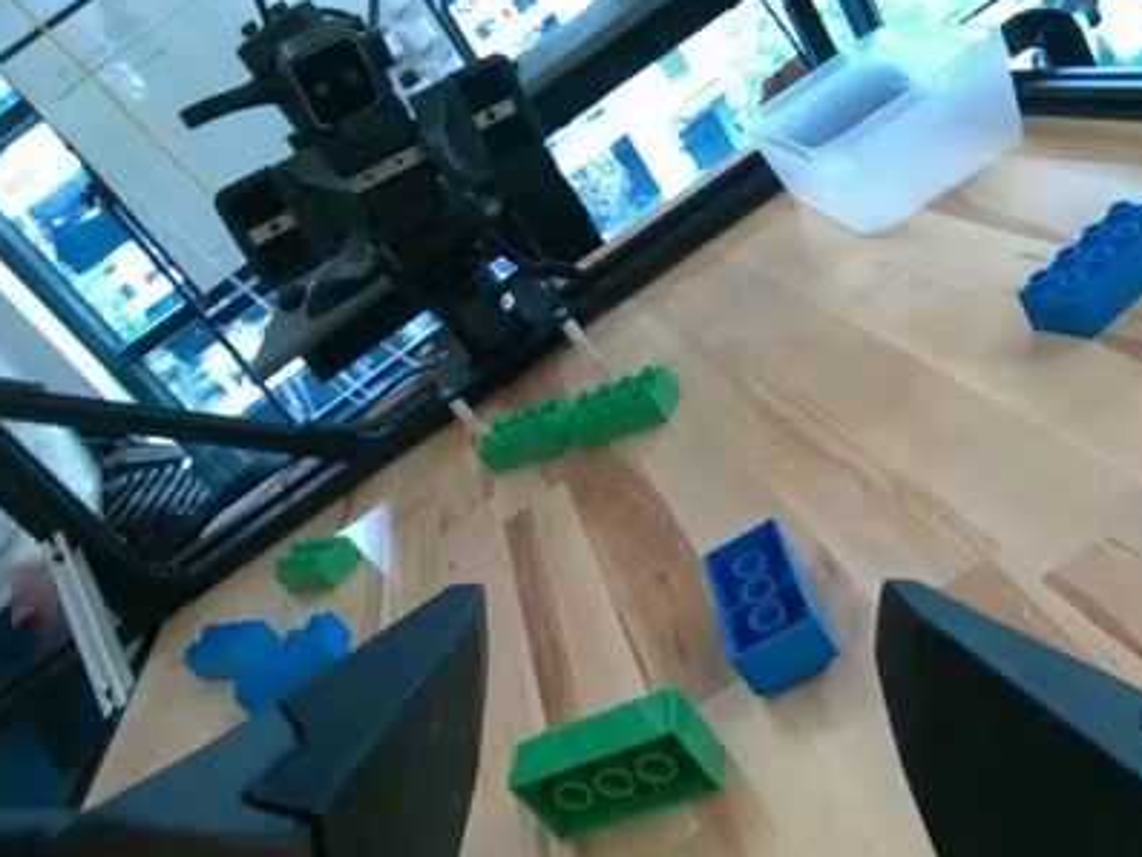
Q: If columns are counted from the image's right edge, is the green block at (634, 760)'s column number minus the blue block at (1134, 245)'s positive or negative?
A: positive
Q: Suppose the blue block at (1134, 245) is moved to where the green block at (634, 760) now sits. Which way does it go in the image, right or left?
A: left
